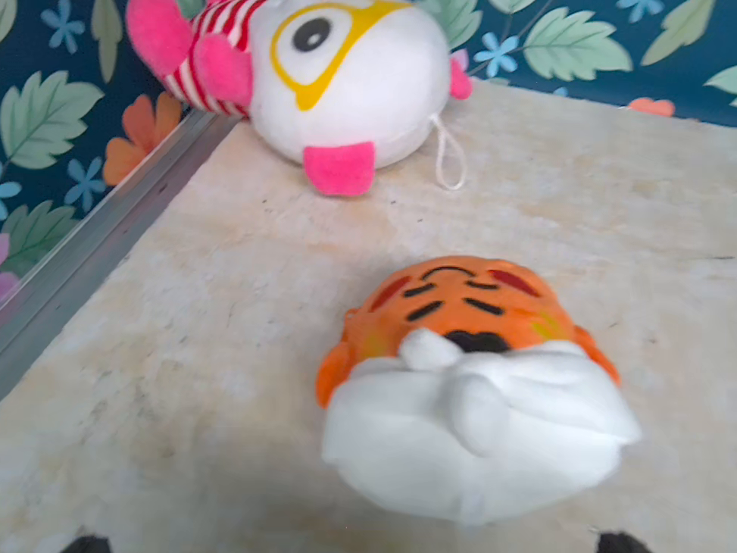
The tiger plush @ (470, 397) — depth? ~0.132 meters.
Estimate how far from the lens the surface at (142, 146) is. ~0.374 meters.
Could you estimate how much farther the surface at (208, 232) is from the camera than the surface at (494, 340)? ~0.122 meters.
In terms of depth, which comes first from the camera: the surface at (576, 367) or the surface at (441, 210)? The surface at (576, 367).
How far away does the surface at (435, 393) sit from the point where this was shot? ~0.139 meters.
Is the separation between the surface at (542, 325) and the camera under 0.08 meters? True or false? False.
